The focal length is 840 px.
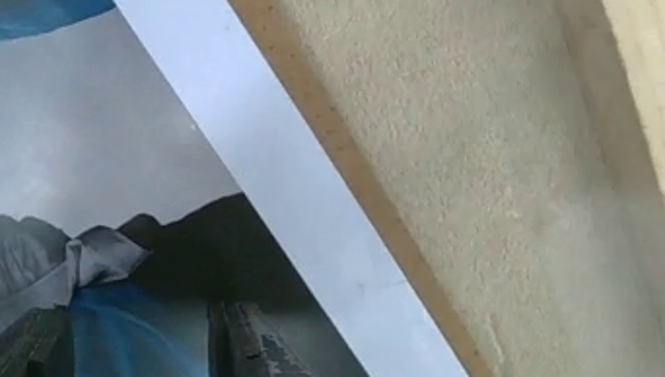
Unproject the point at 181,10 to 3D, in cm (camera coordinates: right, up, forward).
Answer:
(-2.6, 3.0, 13.9)

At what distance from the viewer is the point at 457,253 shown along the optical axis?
16.3 centimetres

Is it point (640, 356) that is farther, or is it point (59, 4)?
point (640, 356)

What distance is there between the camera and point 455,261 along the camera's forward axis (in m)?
0.164

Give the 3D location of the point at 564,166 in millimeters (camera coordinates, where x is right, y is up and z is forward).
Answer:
(41, 4, 161)

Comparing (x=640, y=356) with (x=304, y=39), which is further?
(x=640, y=356)

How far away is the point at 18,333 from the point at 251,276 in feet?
0.162

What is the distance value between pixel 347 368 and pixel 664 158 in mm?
67

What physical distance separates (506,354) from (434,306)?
0.76 inches

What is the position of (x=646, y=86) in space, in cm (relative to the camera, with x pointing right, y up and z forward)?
(4.8, 1.6, 14.1)

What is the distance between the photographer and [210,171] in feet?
0.488

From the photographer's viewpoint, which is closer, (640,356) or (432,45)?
(432,45)

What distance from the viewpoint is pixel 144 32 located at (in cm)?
13.9

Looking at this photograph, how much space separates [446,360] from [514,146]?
0.043m

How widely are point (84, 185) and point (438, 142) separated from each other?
0.211 ft

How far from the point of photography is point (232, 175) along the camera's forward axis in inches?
5.88

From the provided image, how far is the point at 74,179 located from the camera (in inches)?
5.73

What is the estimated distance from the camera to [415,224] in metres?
0.160

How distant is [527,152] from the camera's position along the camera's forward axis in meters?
0.159

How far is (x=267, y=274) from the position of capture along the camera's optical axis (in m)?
0.156
